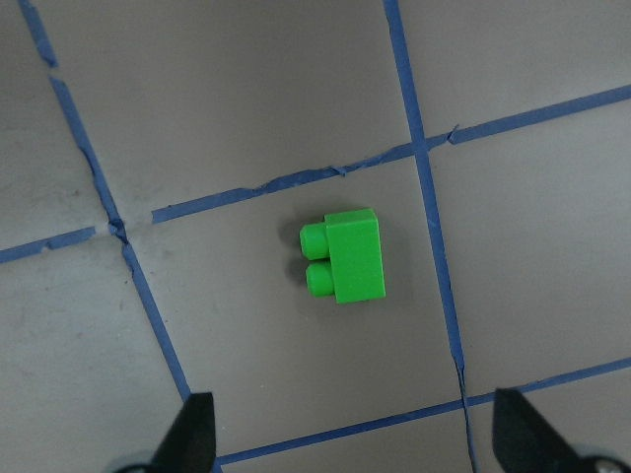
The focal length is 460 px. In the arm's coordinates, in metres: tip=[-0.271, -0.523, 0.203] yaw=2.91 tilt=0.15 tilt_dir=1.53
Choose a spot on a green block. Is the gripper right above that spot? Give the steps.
Green block: at (345, 241)
Where the gripper would land: (326, 252)
Offset right in the picture ~ 0.014 m
Offset up in the picture ~ 0.009 m
Picture right, in the arm's axes = (cos(yaw), sin(yaw)) = (cos(2.91), sin(2.91)) = (-0.973, 0.230)
Picture up, in the arm's axes = (-sin(yaw), cos(yaw)) = (-0.230, -0.973)
Move = offset right * picture right + offset up * picture up = 0.014 * (-0.973, 0.230) + 0.009 * (-0.230, -0.973) = (-0.016, -0.006) m
Goal = tip + move = (-0.271, -0.523) + (-0.016, -0.006) = (-0.287, -0.529) m
Distance to move = sqrt((-0.016)**2 + (-0.006)**2) = 0.017 m
Lined up (within 0.02 m)? 0.017 < 0.02, so yes
